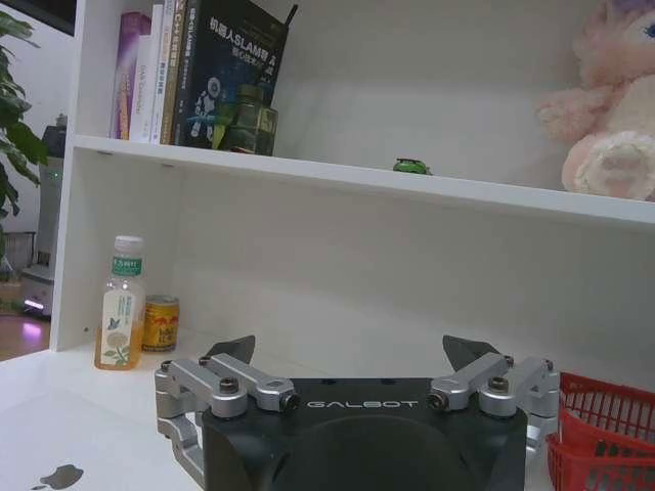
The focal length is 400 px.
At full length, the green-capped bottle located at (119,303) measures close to 205 millimetres.
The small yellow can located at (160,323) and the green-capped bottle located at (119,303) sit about 99 millimetres from each other.
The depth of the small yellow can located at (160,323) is 678 millimetres.
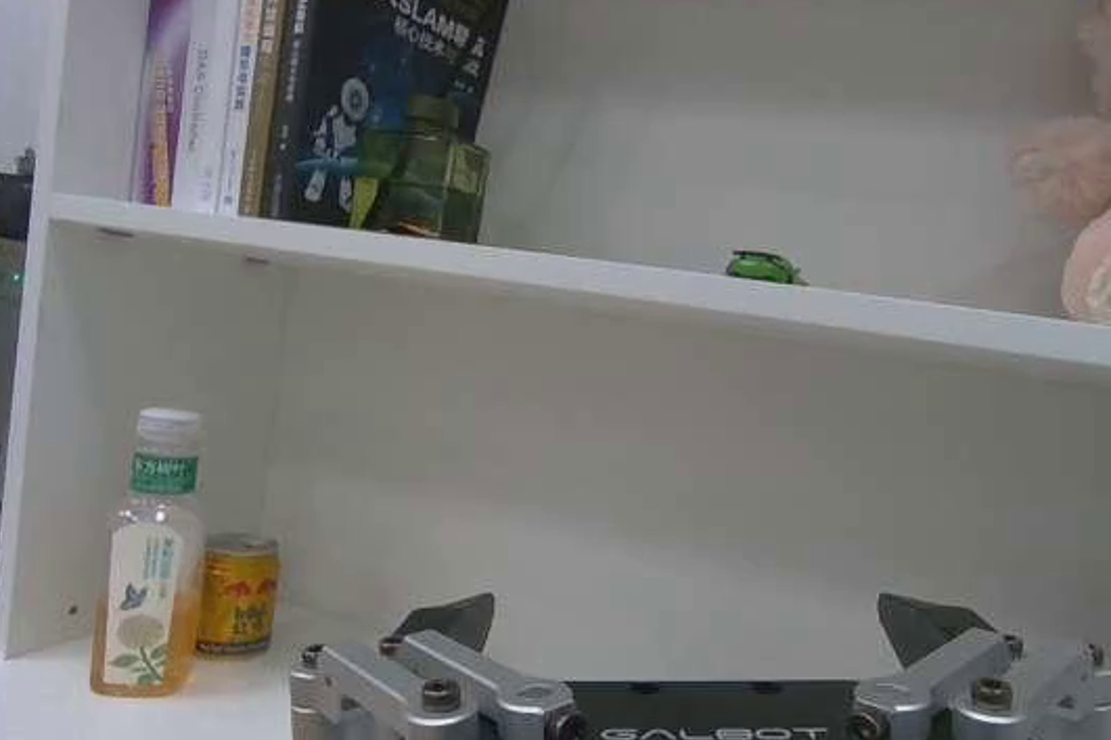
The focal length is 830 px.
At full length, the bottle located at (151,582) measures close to 204 millimetres.
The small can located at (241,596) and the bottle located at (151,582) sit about 90 millimetres from each other.
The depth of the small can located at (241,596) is 653 millimetres.
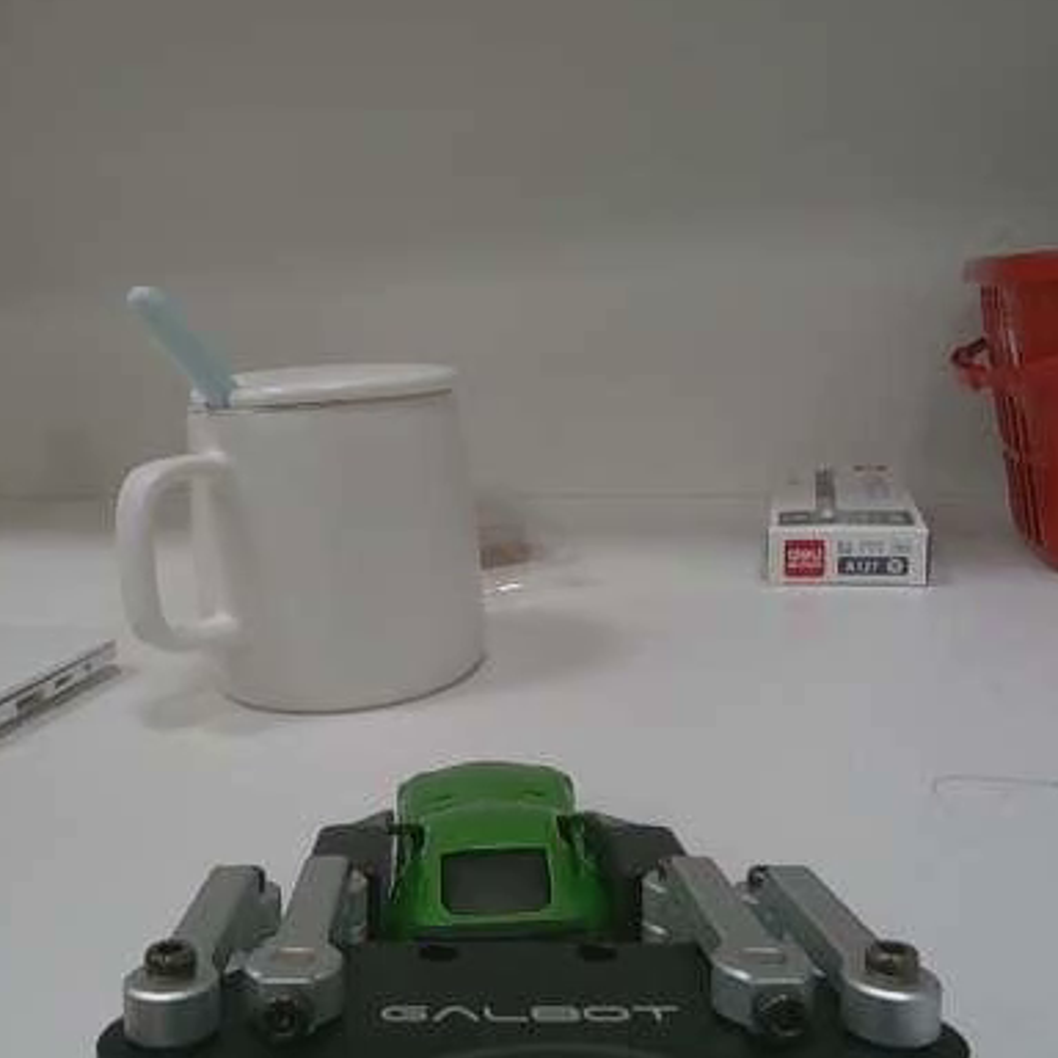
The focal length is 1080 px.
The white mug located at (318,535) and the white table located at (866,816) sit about 159 millimetres from each other.
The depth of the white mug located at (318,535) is 304 millimetres.
